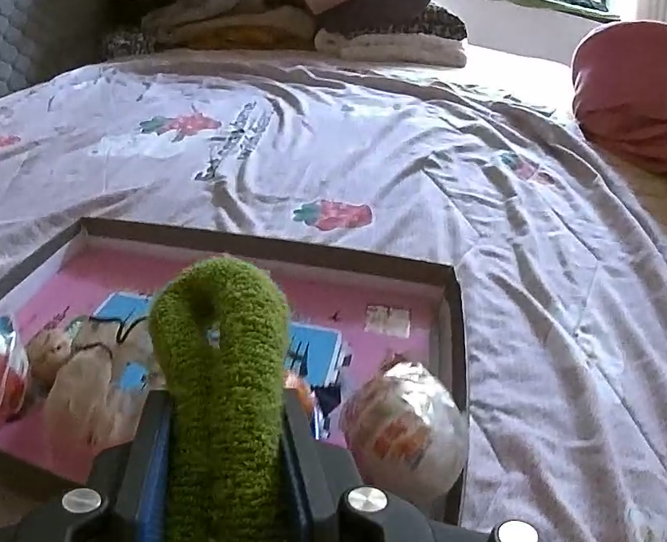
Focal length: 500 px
Of the two, point <436, 128> and point <530, 59>, which one is farther back? Point <530, 59>.
Give the depth of point <346, 170> relative to the camera. Give it in meters. That's 0.544 meters.
How far does point <481, 10> lie from the point of view of this shot in meters? 2.457 meters or so.
